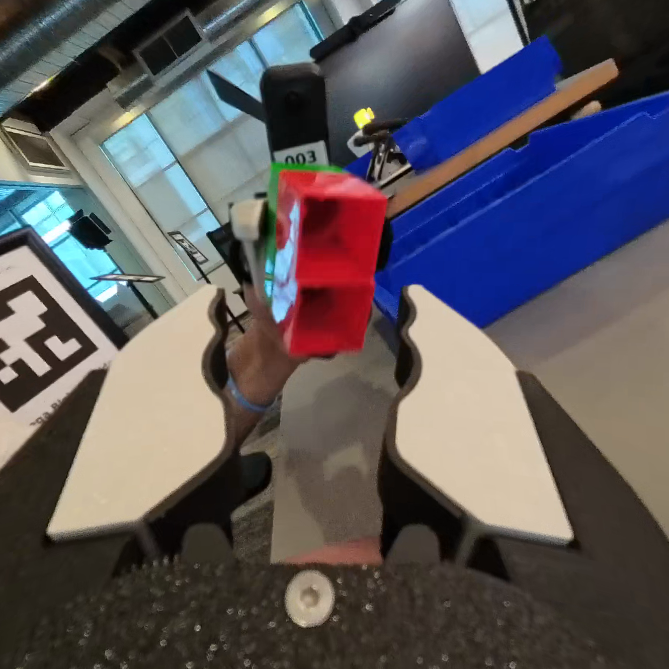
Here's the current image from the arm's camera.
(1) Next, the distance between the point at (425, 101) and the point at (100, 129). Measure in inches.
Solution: Somewhere around 138.0in.
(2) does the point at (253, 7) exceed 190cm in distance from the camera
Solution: yes
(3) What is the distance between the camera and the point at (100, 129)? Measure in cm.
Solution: It's 428.5cm away.
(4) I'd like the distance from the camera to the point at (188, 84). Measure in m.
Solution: The point at (188, 84) sits about 4.470m away.
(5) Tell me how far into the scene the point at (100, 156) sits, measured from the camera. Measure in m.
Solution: Depth: 4.403m.
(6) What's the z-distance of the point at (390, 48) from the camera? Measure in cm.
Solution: Somewhere near 356.9cm.
